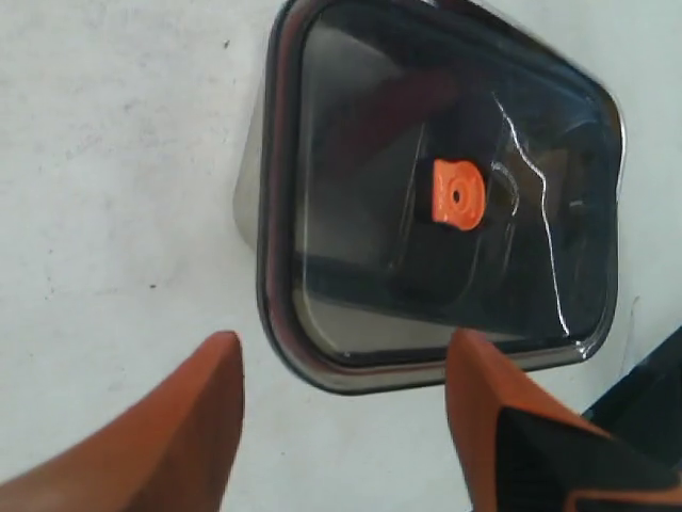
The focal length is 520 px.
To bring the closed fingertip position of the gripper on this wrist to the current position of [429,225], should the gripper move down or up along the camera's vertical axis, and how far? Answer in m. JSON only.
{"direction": "up", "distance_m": 0.035}

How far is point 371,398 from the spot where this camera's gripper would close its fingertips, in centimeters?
18.7

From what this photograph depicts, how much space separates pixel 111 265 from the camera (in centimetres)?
21.7

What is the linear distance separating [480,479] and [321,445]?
0.195 meters

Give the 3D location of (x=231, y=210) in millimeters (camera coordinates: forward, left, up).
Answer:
(243, 50, 10)

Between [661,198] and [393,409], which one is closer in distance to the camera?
[393,409]

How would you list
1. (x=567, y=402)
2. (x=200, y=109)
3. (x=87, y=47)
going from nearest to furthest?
1. (x=87, y=47)
2. (x=200, y=109)
3. (x=567, y=402)

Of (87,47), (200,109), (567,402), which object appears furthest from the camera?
(567,402)

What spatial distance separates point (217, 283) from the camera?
9.51 inches

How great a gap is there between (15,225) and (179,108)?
0.079 metres

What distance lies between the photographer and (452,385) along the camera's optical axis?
11.4cm

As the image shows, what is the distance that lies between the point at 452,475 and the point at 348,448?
0.289 ft

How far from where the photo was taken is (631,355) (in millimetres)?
443

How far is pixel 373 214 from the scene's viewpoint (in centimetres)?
20.2

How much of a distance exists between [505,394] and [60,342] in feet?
0.602

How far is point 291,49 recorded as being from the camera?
17.9 cm

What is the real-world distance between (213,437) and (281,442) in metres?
0.182

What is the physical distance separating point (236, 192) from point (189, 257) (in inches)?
1.44

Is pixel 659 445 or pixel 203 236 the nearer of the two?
pixel 203 236

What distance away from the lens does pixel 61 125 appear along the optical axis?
0.671ft

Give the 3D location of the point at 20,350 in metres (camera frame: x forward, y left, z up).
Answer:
(0.201, 0.121, -0.045)

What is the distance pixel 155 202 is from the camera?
0.225m

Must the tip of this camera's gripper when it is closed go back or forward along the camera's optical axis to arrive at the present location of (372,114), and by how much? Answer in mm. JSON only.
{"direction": "forward", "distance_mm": 80}

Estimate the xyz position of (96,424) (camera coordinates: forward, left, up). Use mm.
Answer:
(218, 100, -79)

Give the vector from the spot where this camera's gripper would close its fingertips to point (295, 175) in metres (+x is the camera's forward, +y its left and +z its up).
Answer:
(0.063, 0.017, 0.052)

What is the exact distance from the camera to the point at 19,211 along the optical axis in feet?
0.652

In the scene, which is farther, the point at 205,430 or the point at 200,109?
the point at 200,109
